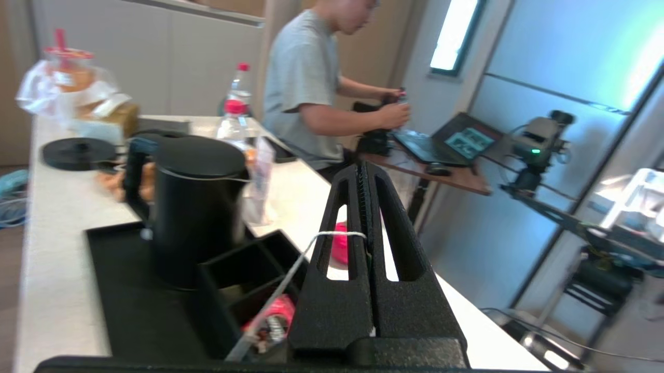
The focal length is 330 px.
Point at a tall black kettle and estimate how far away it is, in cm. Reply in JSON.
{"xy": [194, 206], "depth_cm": 42.1}
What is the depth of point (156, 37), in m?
1.793
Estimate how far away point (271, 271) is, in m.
0.447
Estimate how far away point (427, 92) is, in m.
3.271
